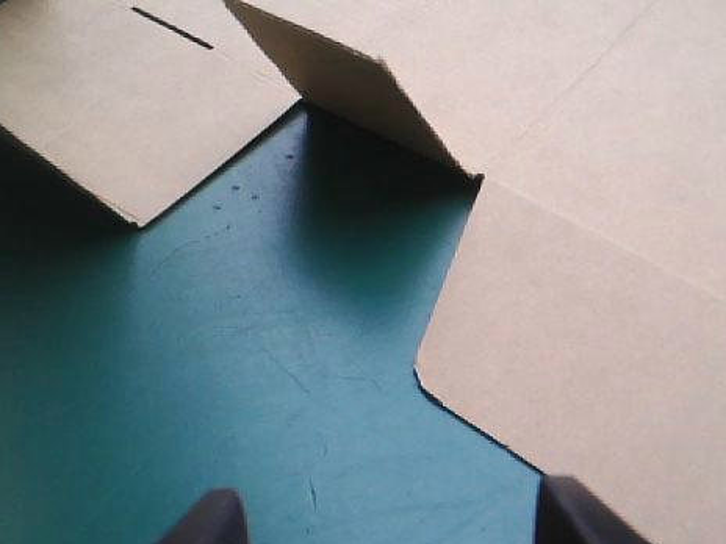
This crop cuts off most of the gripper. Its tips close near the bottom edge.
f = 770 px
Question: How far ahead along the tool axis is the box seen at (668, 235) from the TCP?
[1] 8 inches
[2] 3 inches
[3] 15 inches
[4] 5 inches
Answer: [1] 8 inches

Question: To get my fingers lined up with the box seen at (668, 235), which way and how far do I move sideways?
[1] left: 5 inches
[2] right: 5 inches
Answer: [2] right: 5 inches

